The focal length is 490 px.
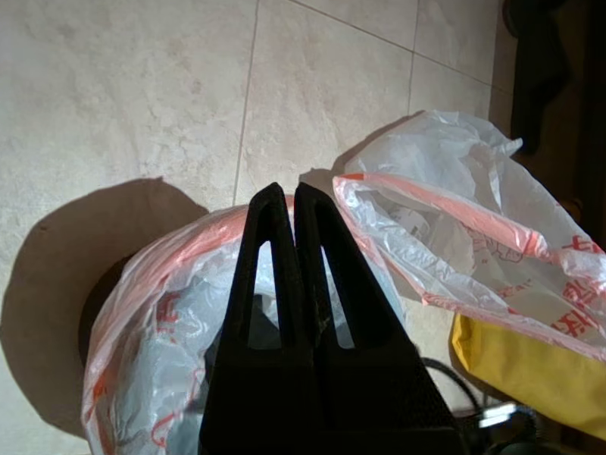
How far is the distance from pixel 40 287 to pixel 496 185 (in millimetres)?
570

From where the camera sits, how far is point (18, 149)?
19.21 inches

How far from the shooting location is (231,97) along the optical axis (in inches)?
24.92

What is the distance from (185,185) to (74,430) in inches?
12.26

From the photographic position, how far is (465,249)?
2.375 ft

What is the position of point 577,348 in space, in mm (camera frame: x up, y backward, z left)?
(-115, -502, -258)

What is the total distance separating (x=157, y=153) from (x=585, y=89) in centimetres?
89.5

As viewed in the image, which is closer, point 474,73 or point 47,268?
point 47,268

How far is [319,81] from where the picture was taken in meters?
0.71

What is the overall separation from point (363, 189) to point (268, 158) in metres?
0.14

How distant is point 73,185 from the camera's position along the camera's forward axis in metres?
0.52

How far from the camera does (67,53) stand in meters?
0.51

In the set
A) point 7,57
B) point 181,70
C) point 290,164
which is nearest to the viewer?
point 7,57

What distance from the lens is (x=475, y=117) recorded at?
0.86m

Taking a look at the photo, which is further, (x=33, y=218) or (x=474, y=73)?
(x=474, y=73)

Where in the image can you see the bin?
(100, 305)

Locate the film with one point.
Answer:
[154,338]

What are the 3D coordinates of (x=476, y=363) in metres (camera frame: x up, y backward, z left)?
(-0.230, -0.876, -0.288)

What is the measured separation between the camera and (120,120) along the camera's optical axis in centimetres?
55.1
